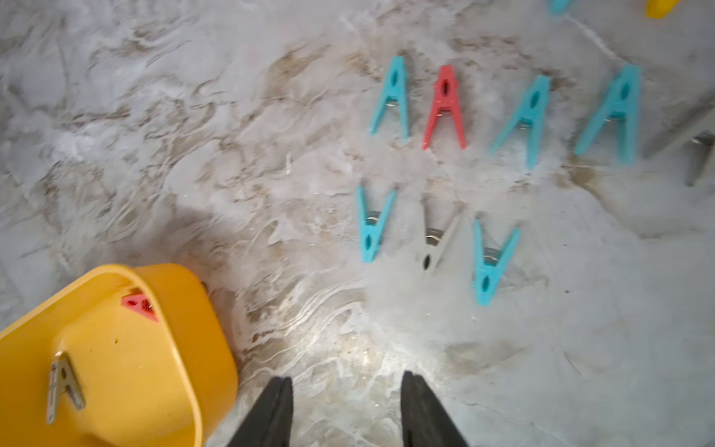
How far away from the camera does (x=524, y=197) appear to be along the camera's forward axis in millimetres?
227

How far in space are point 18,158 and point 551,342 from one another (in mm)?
556

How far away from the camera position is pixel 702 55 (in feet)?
0.645

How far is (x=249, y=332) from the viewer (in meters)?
0.290

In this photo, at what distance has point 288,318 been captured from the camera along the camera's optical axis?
279mm

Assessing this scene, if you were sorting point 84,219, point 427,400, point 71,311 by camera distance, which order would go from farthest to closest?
point 84,219, point 71,311, point 427,400

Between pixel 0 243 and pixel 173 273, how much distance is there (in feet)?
0.939

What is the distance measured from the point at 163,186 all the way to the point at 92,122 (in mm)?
109

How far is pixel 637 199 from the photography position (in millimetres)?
211

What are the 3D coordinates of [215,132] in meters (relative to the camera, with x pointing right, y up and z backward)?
(-0.129, 0.077, -0.284)

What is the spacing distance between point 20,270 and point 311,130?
1.275 feet

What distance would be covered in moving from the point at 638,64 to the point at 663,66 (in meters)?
0.013

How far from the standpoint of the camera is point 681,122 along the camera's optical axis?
0.202 metres

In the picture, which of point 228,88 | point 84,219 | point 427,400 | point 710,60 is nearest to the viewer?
point 427,400

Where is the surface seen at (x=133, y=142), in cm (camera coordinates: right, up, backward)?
(-22.3, 7.5, -30.8)

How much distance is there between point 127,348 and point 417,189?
1.059ft

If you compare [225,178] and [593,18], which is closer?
[593,18]

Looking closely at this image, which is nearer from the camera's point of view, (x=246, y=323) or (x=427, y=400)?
(x=427, y=400)

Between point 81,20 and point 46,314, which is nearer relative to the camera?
point 46,314

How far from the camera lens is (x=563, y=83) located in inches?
8.47

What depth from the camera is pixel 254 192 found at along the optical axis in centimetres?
27.9

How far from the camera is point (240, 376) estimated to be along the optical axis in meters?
0.295

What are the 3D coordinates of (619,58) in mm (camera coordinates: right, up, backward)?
(168, 99, -207)
